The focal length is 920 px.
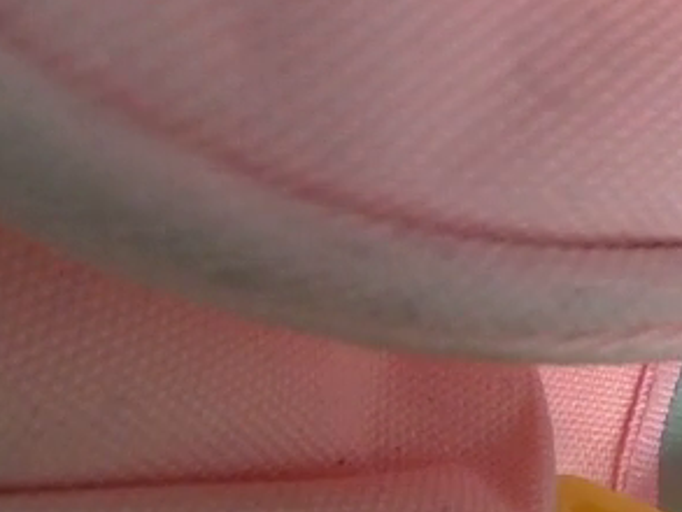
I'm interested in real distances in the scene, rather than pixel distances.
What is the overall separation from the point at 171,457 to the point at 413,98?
0.029 metres

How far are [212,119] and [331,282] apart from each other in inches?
0.51

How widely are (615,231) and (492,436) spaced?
1.8cm

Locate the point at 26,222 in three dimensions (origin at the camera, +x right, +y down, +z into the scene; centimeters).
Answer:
(-1.9, -0.2, 6.2)

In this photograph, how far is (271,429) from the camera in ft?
0.219

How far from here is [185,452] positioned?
6.6 cm

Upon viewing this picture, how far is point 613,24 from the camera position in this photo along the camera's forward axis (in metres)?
0.062

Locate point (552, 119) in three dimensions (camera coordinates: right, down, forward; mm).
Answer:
(15, -10, 63)

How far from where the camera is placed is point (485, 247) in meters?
0.063

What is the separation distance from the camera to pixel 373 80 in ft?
0.200

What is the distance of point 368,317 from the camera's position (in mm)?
63

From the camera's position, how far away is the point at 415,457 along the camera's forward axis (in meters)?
0.069

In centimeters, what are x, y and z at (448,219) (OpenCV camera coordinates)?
(0.7, -0.3, 6.3)

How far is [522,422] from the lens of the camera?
0.230 ft

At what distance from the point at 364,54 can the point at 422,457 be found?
3.0 cm

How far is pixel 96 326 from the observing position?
0.065 meters

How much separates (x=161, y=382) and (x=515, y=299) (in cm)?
2.5
